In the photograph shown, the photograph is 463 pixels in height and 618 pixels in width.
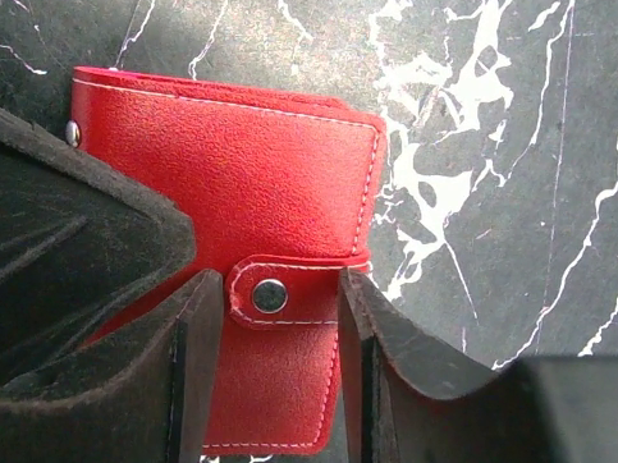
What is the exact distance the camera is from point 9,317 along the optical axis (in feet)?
0.331

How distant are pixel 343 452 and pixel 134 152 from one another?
0.125 metres

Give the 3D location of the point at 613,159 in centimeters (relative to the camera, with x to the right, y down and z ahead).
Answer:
(10.2, -2.4, 18.5)

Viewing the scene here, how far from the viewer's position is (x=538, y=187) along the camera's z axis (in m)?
0.181

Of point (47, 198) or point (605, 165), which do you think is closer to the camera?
point (47, 198)

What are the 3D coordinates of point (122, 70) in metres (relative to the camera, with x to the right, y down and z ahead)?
(-0.048, -0.041, 0.141)

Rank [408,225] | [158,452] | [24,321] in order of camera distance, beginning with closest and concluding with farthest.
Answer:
[158,452], [24,321], [408,225]

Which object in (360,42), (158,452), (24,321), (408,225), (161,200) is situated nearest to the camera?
(158,452)

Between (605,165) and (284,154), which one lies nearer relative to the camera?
(284,154)

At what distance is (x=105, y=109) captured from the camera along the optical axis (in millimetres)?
129

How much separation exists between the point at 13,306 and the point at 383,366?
0.068m

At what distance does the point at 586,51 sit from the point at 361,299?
117 millimetres

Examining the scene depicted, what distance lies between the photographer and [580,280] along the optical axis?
19.6 centimetres

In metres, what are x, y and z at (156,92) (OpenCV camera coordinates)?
(-0.036, -0.033, 0.131)

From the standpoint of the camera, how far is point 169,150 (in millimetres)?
135

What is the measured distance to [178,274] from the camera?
14.2 centimetres

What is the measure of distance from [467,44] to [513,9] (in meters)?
0.017

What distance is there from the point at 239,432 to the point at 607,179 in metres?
0.145

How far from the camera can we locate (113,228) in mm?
114

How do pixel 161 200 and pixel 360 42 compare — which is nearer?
pixel 161 200

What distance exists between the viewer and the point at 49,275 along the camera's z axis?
0.347 feet

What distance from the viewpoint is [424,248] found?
177 millimetres

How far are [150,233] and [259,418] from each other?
7.2cm
